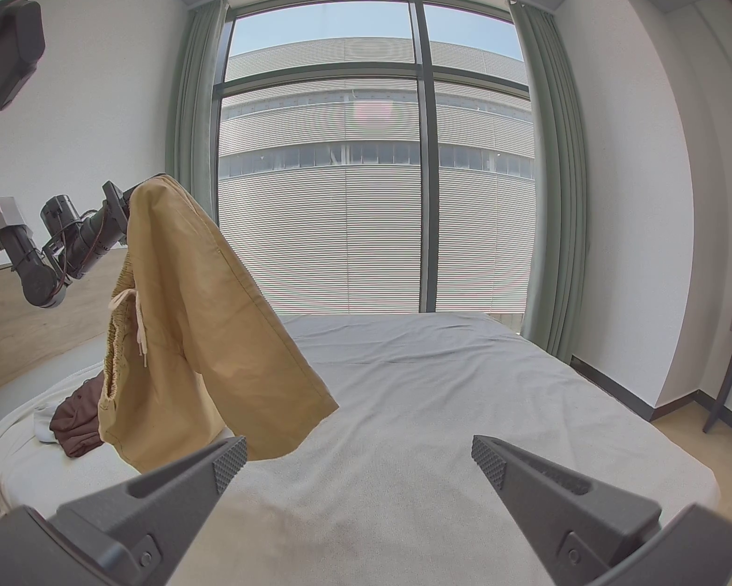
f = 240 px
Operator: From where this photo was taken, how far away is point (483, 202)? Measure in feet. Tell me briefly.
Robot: The z-distance from the camera to point (483, 202) is 4.7 feet.
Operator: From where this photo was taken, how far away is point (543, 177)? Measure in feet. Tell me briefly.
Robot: Point (543, 177) has a depth from the camera of 4.2 feet.
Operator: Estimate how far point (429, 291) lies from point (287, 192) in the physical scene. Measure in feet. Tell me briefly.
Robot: The straight-line distance between point (287, 192) and point (429, 291) is 3.7 feet.
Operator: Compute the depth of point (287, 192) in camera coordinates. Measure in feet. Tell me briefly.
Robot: Point (287, 192) sits 4.9 feet from the camera.
